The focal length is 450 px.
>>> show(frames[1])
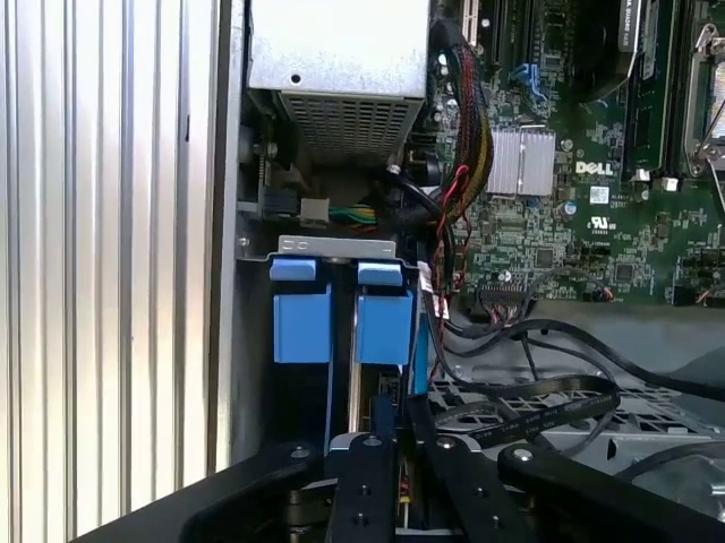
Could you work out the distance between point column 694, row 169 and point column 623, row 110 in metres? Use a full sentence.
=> The actual distance between point column 694, row 169 and point column 623, row 110 is close to 0.066 m.
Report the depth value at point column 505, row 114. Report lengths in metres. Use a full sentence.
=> The distance between the lens and point column 505, row 114 is 0.300 m.
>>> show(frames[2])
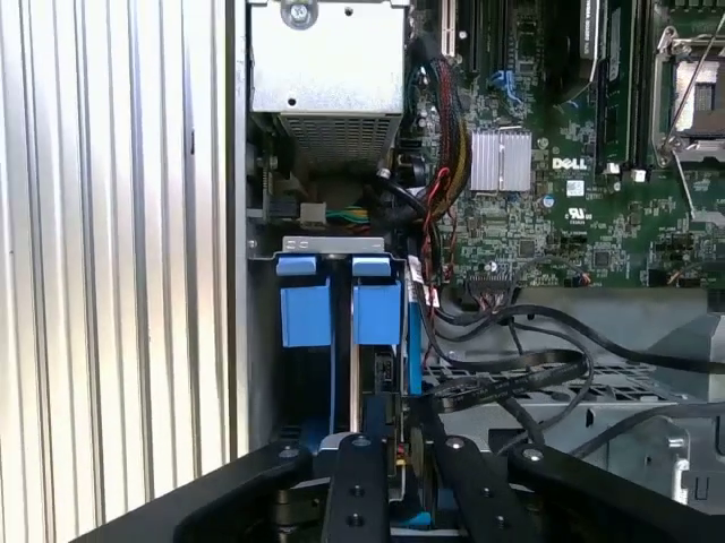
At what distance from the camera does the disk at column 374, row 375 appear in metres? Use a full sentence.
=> From where the picture was taken, the disk at column 374, row 375 is about 0.204 m away.
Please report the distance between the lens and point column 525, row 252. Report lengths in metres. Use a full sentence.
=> The camera is separated from point column 525, row 252 by 0.334 m.
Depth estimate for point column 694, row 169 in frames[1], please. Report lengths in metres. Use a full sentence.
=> The depth of point column 694, row 169 in frames[1] is 0.310 m.
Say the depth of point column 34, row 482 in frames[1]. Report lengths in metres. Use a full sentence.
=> Point column 34, row 482 in frames[1] has a depth from the camera of 0.322 m.
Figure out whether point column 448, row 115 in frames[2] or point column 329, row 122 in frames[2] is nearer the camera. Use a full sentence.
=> For point column 329, row 122 in frames[2] versus point column 448, row 115 in frames[2], closer to the camera is point column 329, row 122 in frames[2].
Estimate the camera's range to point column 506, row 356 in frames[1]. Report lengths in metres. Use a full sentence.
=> The camera's distance to point column 506, row 356 in frames[1] comes out to 0.324 m.
